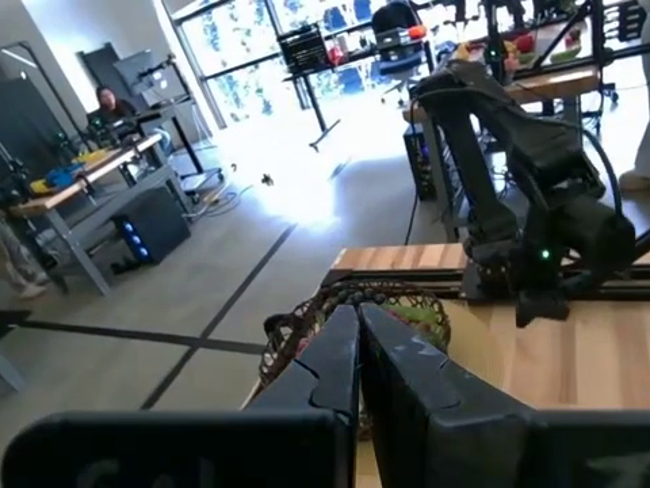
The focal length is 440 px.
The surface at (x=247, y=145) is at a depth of 5.52 metres.
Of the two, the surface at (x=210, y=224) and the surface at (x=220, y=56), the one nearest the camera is the surface at (x=210, y=224).
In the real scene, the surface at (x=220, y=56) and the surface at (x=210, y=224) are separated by 2.31 metres, point to point.
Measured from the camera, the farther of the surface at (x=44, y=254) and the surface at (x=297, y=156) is the surface at (x=297, y=156).
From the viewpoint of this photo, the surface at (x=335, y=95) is 5.12 metres away.
